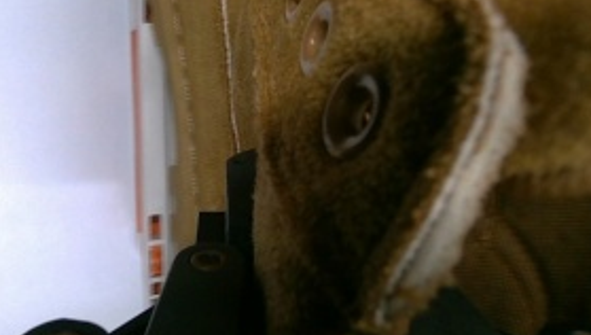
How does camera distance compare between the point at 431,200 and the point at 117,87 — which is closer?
the point at 431,200

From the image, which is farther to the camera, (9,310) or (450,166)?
(9,310)

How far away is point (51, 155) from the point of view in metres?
0.31

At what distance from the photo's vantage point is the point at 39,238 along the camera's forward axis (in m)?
0.31

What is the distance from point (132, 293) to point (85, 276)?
0.121ft

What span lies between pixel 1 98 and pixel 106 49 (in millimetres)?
81

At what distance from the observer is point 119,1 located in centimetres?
32.4

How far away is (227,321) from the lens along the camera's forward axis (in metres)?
0.07

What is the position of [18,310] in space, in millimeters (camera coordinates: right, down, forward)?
(-200, 103, 307)

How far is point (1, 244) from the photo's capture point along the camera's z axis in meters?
0.30

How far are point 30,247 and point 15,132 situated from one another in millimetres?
83

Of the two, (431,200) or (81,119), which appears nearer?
(431,200)

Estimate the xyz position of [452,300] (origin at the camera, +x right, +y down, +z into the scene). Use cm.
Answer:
(2.3, 2.0, 7.3)

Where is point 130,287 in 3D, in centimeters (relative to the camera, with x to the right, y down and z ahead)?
(-12.5, 9.1, 33.5)

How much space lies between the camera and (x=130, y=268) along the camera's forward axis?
334 mm

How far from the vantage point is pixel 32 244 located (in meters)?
0.31

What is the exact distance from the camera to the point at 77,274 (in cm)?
32.1

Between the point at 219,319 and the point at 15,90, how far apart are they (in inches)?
12.19

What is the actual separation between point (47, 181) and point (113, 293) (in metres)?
0.10

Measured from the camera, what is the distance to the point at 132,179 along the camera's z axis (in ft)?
1.08

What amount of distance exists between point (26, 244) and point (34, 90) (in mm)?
111
